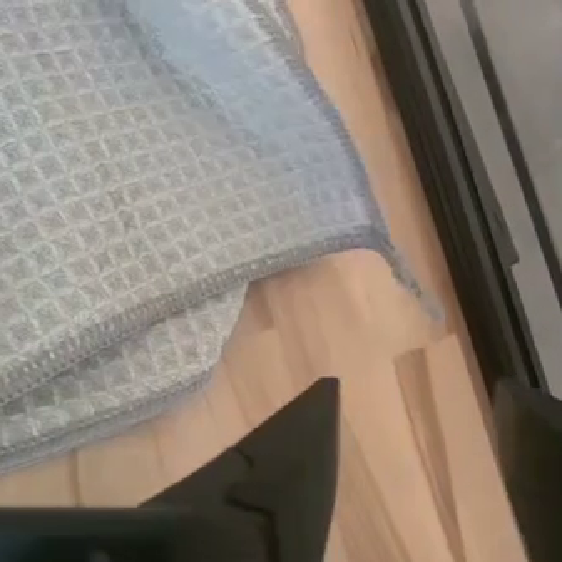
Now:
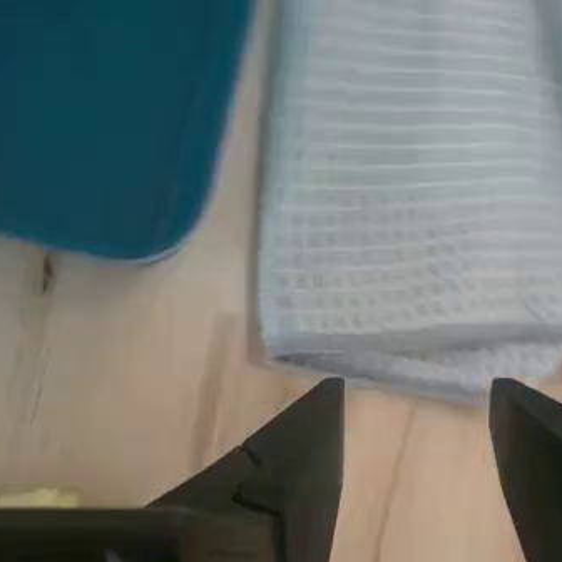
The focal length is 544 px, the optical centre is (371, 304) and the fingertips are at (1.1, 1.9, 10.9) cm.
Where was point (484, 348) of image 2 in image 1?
[126, 347]
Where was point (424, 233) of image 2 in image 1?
out of view
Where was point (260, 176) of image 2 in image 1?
out of view
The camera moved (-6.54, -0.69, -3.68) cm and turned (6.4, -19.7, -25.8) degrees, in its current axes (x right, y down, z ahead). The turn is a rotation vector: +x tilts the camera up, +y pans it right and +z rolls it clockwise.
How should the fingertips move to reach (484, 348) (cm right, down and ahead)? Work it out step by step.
Match in image 1: (126, 347)
Lens distortion: small
Without the rotation = (126, 347) rotated by (-6.4, 19.7, 25.8) degrees = (314, 338)
Shift in x = 314 - 484 = -170 px
Pixels from centre = 314 - 371 = -57 px
Depth = (focal length * move right - pixels from centre * move ahead) / shift = (544 * (-6.54) - (-57) * (-3.68)) / (-170) = (-3557.76 - 209.76) / (-170) = -3767.52 / (-170) = 22.2 cm
Right of the camera = (x - centre x) * depth / focal length = (484 - 371) * 22.2 / 544 = 4.6 cm
Down from the camera = (y - centre y) * depth / focal length = (348 - 304) * 22.2 / 544 = 1.8 cm
From the fingertips = (right, down, depth) - fingertips = (4.6, 1.8, 22.2) - (1.1, 1.9, 10.9) = (3.5, -0.1, 11.3) cm
Between the fingers? no
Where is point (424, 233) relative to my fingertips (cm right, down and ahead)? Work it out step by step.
Match in image 1: out of view, so can't triangulate
Depth ~ 21.4 cm
Right of the camera = (x - centre x) * depth / focal length = (424 - 371) * 21.4 / 544 = 2.1 cm
Down from the camera = (y - centre y) * depth / focal length = (233 - 304) * 21.4 / 544 = -2.8 cm
From the fingertips = (right, down, depth) - fingertips = (2.1, -2.8, 21.4) - (1.1, 1.9, 10.9) = (1.0, -4.7, 10.5) cm
Between the fingers? no
